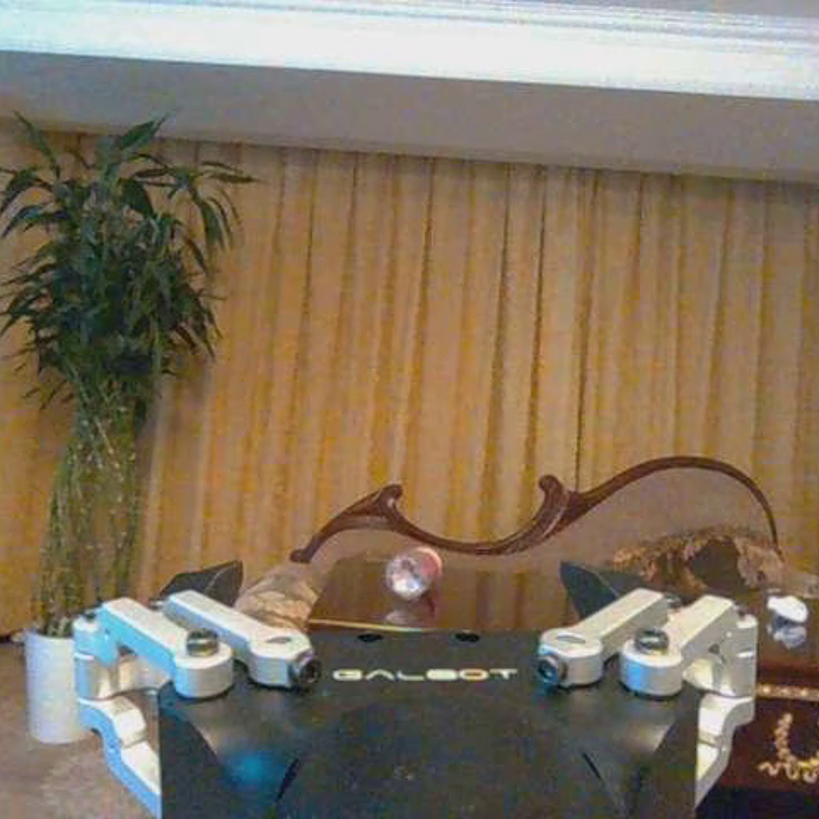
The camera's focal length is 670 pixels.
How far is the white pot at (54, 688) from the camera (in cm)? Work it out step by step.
Physical size ≈ 35.4 cm
Opposite edges: (49, 636), (60, 743)
Size in the image = √((60 − 49)² + (743 − 636)²) = 108 px
Depth = focal length × physical size ÷ size in the image = 670 × 35.4 ÷ 108 = 219.6 cm
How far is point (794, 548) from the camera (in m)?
2.878
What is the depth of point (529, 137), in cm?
263.4
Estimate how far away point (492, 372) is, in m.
2.944
